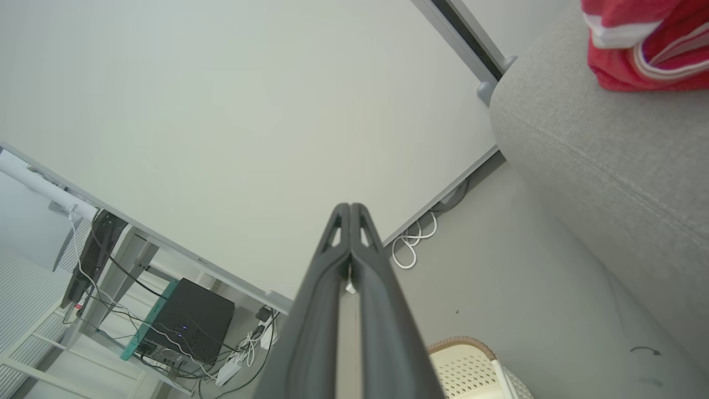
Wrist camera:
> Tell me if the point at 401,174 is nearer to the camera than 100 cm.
yes
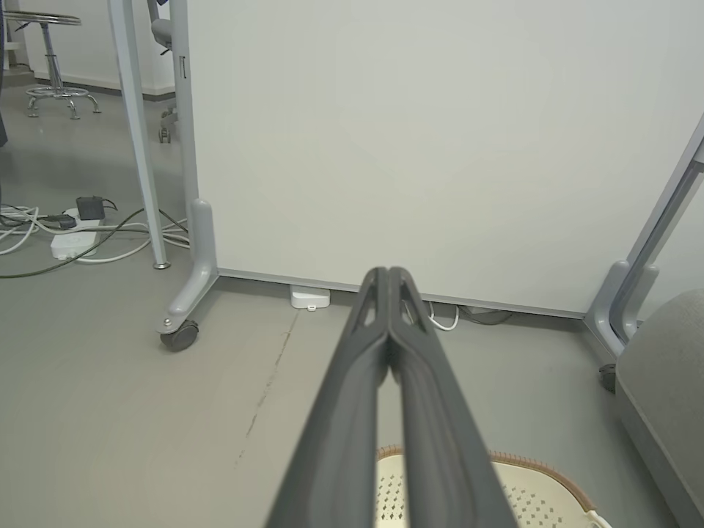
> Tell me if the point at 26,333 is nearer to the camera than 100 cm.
yes
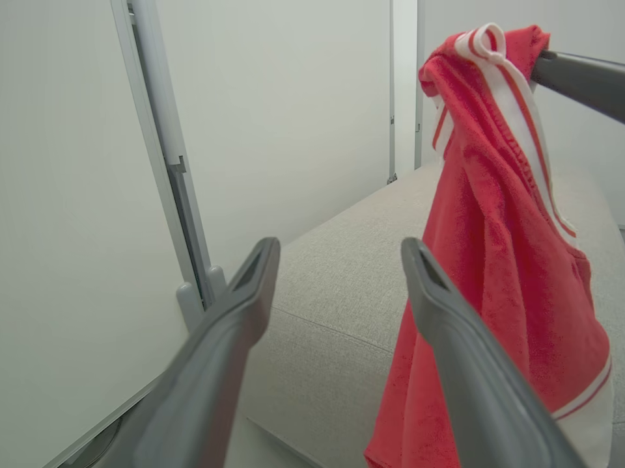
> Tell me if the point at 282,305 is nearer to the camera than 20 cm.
no
